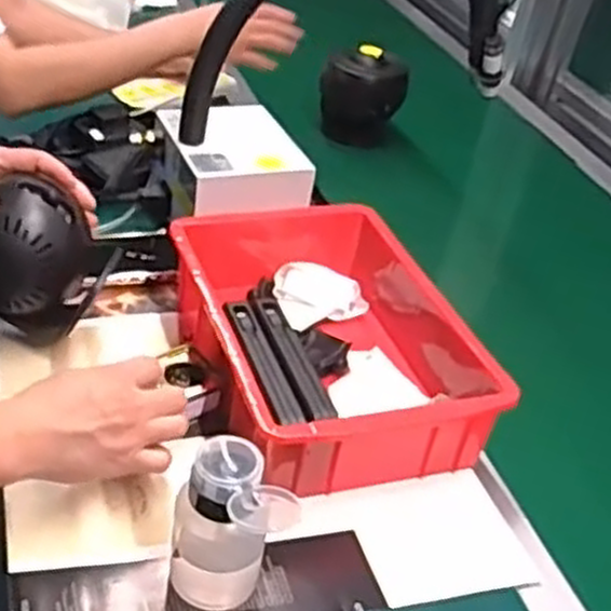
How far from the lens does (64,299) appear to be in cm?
71.2

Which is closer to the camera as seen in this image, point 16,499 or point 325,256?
point 16,499

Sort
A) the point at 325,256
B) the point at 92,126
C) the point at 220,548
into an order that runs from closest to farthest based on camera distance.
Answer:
the point at 220,548, the point at 325,256, the point at 92,126

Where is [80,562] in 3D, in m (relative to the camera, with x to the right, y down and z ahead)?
(-0.153, 0.175, 0.574)

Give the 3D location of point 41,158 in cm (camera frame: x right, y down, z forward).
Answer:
(-21.7, -12.1, 70.0)

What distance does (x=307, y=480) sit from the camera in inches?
25.33

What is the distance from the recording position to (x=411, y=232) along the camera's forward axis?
4.689 feet

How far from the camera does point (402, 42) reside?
1.43m

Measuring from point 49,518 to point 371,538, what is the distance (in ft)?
0.77

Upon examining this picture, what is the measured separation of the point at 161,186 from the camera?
91.6 cm

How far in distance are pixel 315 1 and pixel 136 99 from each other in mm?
365

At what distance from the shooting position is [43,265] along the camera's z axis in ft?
2.28

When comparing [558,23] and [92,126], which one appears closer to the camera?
[92,126]

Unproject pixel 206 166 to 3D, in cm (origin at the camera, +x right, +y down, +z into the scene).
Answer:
(-9.7, -13.5, 84.3)

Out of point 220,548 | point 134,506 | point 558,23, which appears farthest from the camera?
point 558,23

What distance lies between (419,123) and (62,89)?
69.2 cm

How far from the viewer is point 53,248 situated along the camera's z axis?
67.3 cm

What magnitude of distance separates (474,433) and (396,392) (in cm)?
9.1

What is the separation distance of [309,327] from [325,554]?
0.24m

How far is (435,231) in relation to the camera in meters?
1.44

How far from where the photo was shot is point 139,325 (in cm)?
80.1

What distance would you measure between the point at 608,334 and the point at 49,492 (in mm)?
1019

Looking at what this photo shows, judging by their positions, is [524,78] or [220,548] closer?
[220,548]
